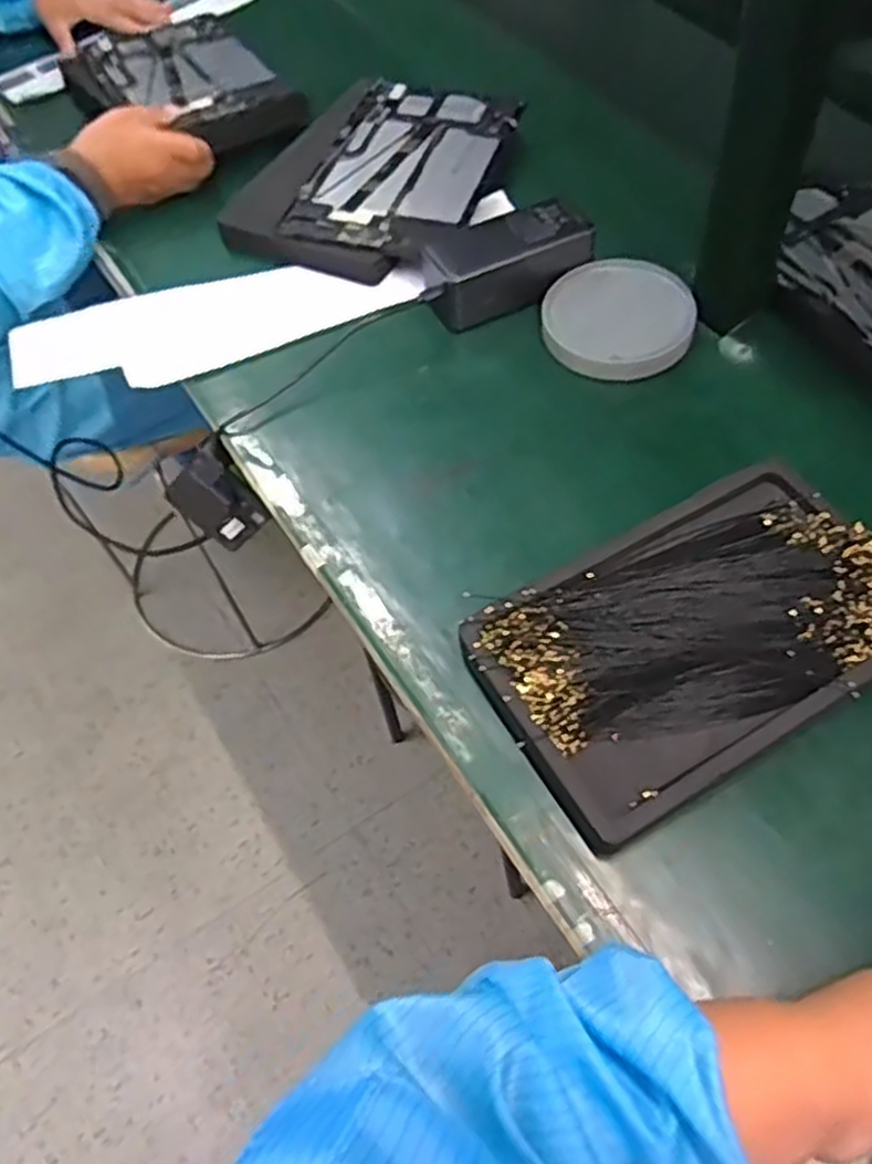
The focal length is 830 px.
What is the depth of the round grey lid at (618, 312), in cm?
62.5
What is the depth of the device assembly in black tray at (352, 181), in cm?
72.7
